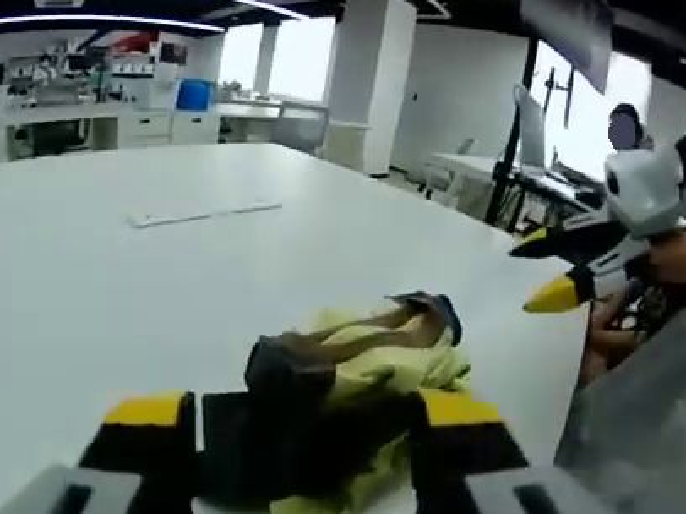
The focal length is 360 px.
**How far into the scene is the thin pale strip at column 190, row 210, counting from the camera in cm? Answer in JSON.**
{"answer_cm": 56}

**So how far away from us is the crumpled garment at column 350, row 381 in this picture in cm? Answer in JSON.**
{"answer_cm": 18}

**please estimate depth for point column 391, row 5
Answer in cm. Answer in JSON.**
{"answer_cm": 386}

**Estimate the real-world distance between the thin pale strip at column 190, row 210 and the crumpled garment at column 350, row 381. Answer in cm. Answer in JSON.**
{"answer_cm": 48}

**What's the z-distance of point column 409, row 227 from the camera in cm? Answer in JSON.**
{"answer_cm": 70}

**What is the distance between point column 325, row 382 and point column 157, row 87, measured point to point in cm? Answer in JSON.**
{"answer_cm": 267}

**Determine whether point column 97, row 53 is located at a distance greater than 200 centimetres from the camera. Answer in JSON.**
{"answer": true}

**depth of point column 325, row 382
Answer in cm. Answer in JSON.**
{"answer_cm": 17}

